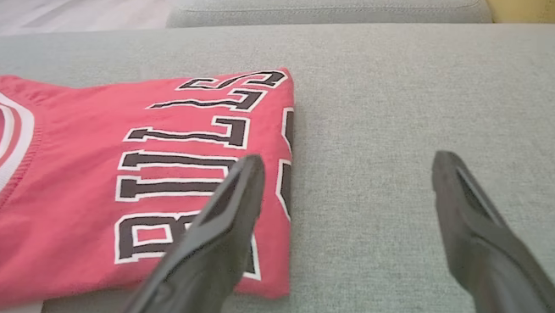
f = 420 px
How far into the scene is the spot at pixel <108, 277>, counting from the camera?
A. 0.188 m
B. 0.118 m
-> A.
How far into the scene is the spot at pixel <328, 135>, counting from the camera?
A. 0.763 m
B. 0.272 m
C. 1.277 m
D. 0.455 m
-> B.
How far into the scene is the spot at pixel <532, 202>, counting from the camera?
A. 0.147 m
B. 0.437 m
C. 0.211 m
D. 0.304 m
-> C.
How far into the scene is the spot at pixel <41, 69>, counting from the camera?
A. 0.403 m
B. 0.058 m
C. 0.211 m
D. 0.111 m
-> A.
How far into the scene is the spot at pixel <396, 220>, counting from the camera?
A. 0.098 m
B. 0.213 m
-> B.
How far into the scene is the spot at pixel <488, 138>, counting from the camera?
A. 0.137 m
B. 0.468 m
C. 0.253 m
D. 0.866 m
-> C.
